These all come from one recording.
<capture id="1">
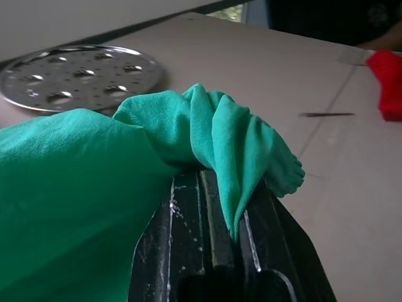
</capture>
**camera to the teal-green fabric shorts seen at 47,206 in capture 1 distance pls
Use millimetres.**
Approximately 83 mm.

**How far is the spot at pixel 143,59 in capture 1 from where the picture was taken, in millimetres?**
Approximately 484 mm.

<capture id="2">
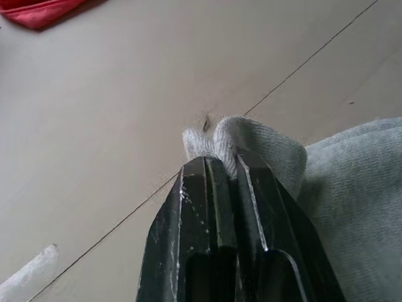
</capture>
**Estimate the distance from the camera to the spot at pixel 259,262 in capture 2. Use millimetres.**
Approximately 59 mm.

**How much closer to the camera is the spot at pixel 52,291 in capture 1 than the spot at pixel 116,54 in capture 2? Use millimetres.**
161 mm.

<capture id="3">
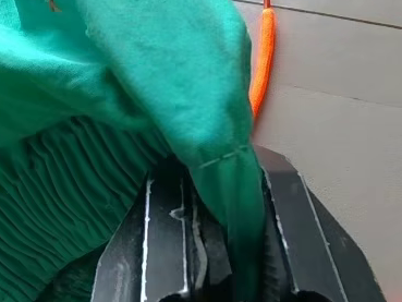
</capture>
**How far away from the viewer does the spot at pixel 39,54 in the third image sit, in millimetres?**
Approximately 79 mm.

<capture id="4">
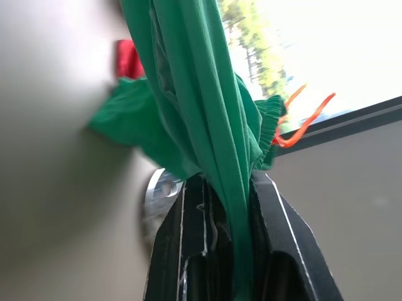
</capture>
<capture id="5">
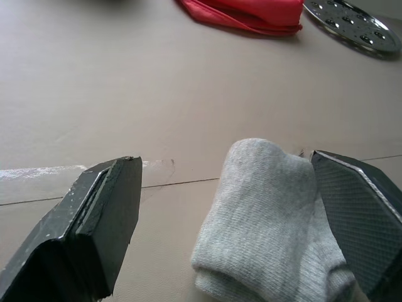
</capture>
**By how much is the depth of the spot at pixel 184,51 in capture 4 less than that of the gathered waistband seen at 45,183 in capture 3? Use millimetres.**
29 mm.

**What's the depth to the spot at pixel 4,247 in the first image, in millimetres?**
Approximately 81 mm.

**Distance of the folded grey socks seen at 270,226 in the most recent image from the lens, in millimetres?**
Approximately 128 mm.

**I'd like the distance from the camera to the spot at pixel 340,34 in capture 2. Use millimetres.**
Approximately 196 mm.

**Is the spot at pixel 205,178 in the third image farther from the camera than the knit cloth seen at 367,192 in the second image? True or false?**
False.

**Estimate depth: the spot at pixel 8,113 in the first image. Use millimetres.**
Approximately 349 mm.

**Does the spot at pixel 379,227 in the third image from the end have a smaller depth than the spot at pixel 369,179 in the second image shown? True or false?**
False.

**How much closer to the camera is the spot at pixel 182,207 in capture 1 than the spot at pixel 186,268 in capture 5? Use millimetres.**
63 mm.

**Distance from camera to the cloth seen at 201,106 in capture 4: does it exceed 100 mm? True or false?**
False.

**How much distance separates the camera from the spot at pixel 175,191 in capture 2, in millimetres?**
Approximately 70 mm.

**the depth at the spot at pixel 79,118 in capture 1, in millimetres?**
Approximately 89 mm.

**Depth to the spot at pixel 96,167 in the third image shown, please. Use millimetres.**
Approximately 97 mm.

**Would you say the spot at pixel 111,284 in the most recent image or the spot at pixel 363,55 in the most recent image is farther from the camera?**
The spot at pixel 363,55 in the most recent image.

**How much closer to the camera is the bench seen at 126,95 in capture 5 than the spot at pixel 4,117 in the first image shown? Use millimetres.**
130 mm.

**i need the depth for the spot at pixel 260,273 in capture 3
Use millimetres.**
Approximately 70 mm.

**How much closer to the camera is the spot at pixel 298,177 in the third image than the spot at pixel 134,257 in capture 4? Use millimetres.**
262 mm.

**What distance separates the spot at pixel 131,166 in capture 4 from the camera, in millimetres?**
Approximately 389 mm.

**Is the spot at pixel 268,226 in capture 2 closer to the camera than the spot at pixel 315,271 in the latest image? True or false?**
True.

